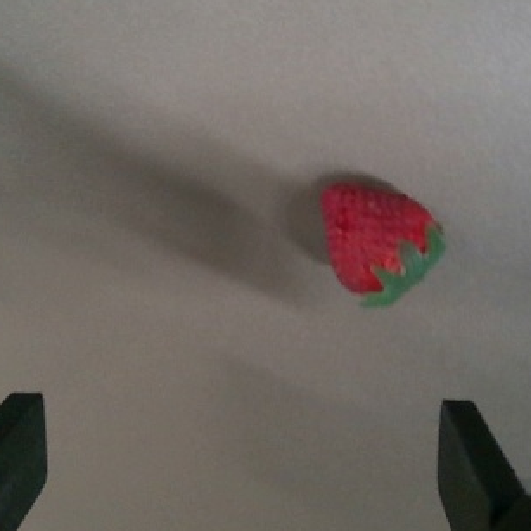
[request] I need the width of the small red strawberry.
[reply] Best guess: 3.7 cm.
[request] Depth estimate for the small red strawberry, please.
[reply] I'd estimate 18.6 cm.
